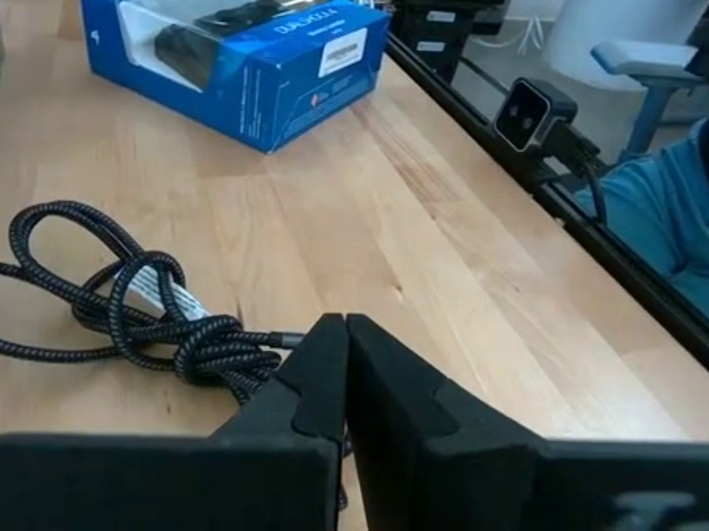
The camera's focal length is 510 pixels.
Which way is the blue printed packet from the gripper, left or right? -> Left.
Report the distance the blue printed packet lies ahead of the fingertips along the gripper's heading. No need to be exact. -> 273mm.
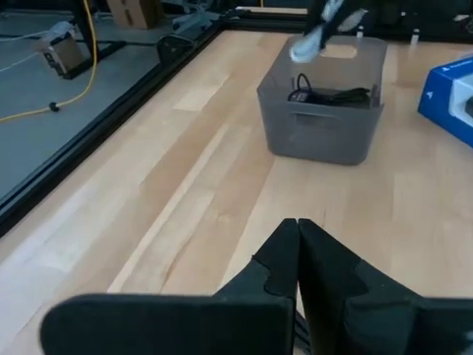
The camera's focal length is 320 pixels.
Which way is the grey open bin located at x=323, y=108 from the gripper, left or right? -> Right.
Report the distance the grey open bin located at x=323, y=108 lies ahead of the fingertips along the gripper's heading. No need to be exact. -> 246mm.
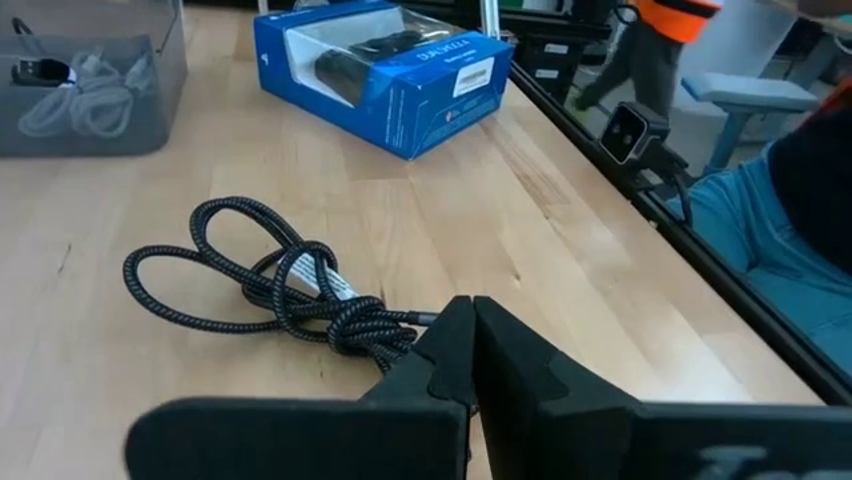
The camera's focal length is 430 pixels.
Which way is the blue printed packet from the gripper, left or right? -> Left.
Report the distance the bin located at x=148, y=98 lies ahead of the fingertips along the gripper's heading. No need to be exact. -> 214mm.
